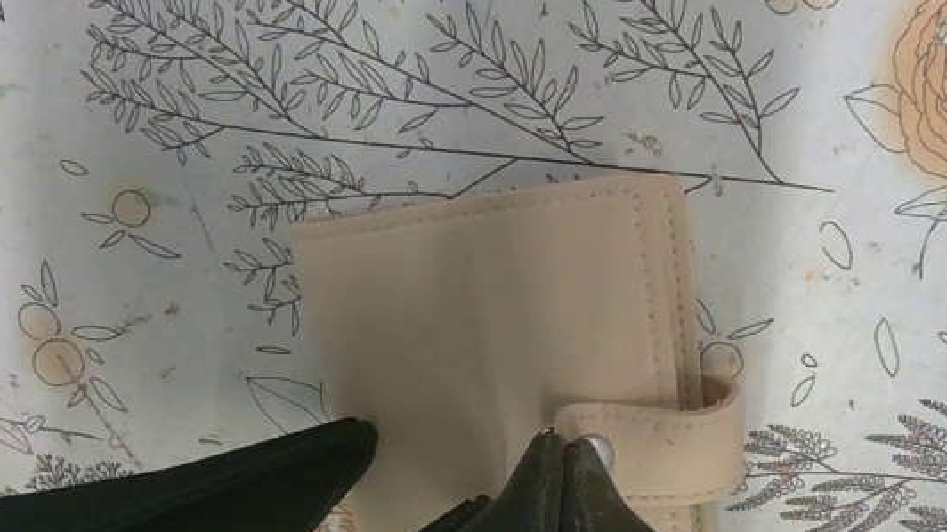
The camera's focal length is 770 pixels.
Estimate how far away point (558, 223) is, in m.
0.154
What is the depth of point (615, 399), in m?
0.161
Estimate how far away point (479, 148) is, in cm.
15.8
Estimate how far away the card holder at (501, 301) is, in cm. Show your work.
True size ~ 8.8 cm
Edges: (324, 378), (728, 378)
Apparent size = 728 - 324 = 404 px
Depth = focal length * true size / apparent size = 770 * 8.8 / 404 = 16.8 cm
